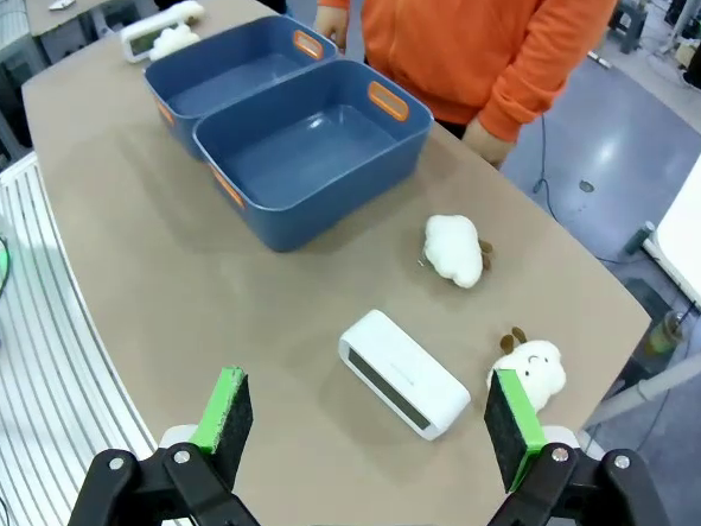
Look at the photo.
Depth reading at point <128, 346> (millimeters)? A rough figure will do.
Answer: 459 millimetres
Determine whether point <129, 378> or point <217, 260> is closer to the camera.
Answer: point <129, 378>
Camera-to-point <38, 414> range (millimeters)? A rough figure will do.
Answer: 534 millimetres
